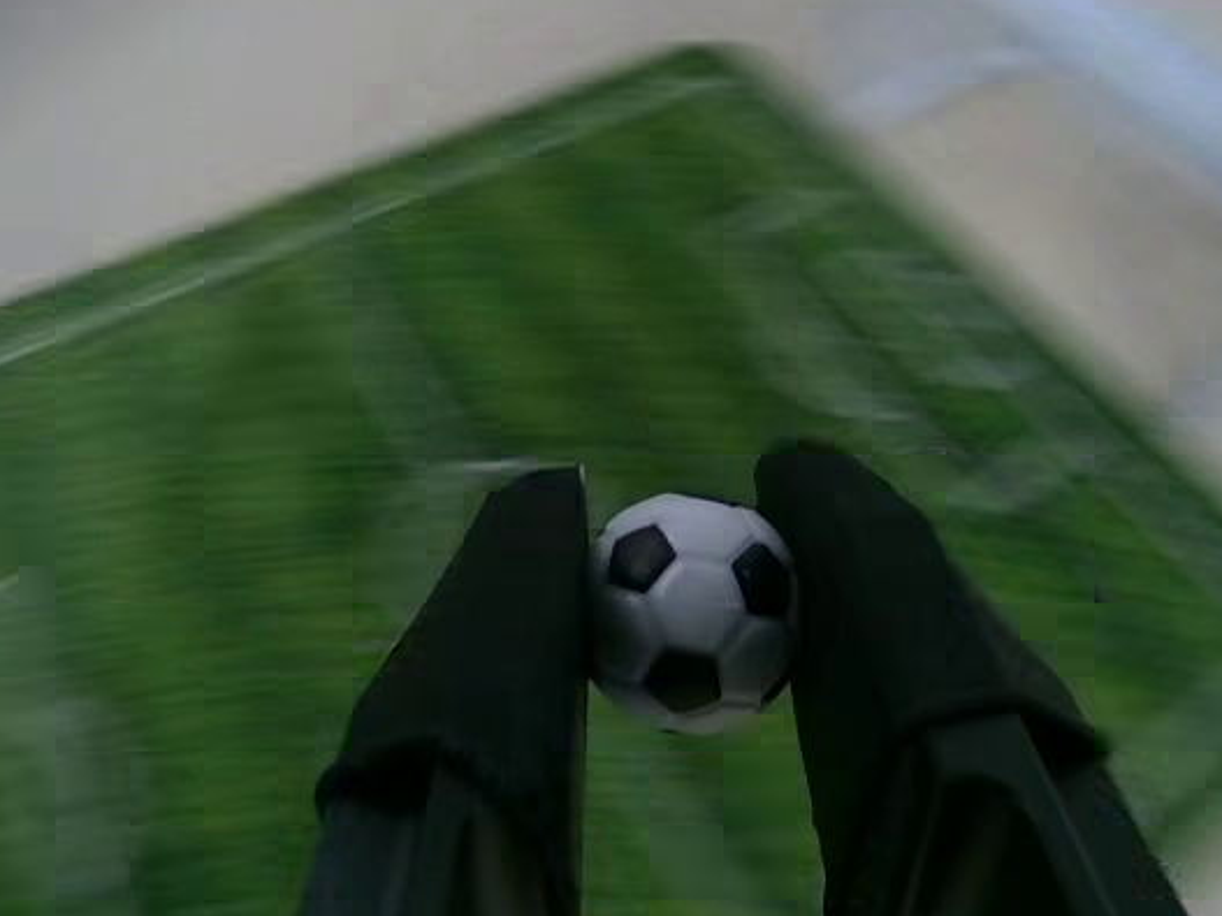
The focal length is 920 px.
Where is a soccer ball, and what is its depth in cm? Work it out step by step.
Position in the image: (692, 573)
Edges: (694, 499), (694, 731)
Size in pixels = 731 − 499 = 232 px
True size ≈ 2.1 cm
Depth = focal length × true size ÷ size in pixels = 920 × 2.1 ÷ 232 = 8.3 cm
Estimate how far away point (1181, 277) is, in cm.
19.9
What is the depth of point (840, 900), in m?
0.072
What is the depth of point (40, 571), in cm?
16.0
